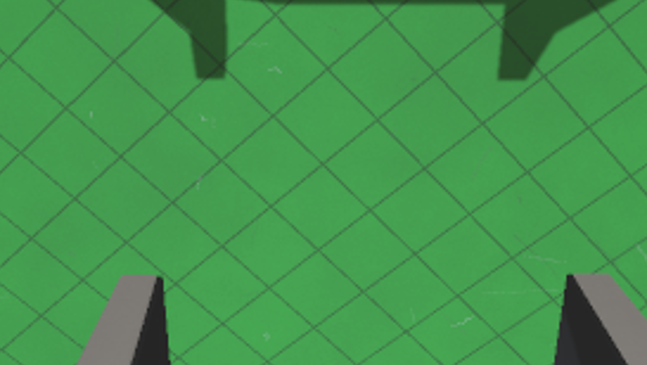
### Checking: how far is the point at (458,200) from my camera right now? Tell me briefly.
Around 19.3 cm.

### How far apart are the point at (496,20) and the point at (458,200) in real space, point to point? Answer in a sentence.
That's roughly 4.8 cm.

### What distance separates the point at (401,155) from the camera? Tell me briefly.
18.7 cm.

### From the camera, how far is the point at (496,20)? Tell me briefly.
17.1 cm, roughly.

### From the camera's point of view, is the point at (150,252) more than 13 cm away?
yes

### Work out how far the point at (150,252) is from the point at (401,155). Tell me briefly.
Looks like 7.2 cm.

